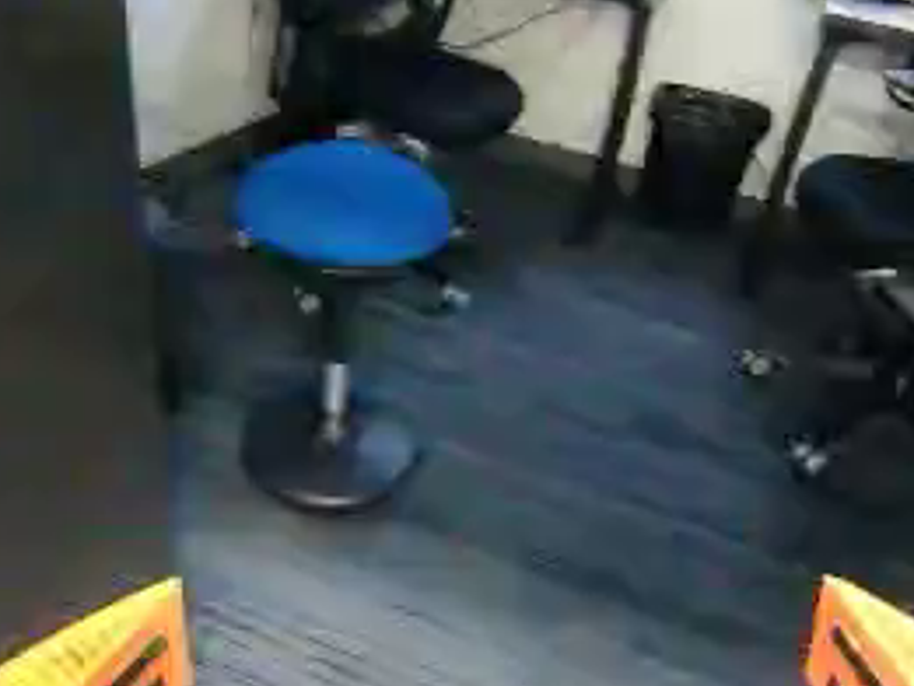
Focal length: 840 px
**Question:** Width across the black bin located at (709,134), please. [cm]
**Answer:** 30.8 centimetres wide.

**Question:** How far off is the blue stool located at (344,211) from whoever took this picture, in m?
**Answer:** Its depth is about 1.216 metres.

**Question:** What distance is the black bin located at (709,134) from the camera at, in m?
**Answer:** Its depth is about 2.553 metres.

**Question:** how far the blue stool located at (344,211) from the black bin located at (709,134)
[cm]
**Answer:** Around 170.3 centimetres, point to point.

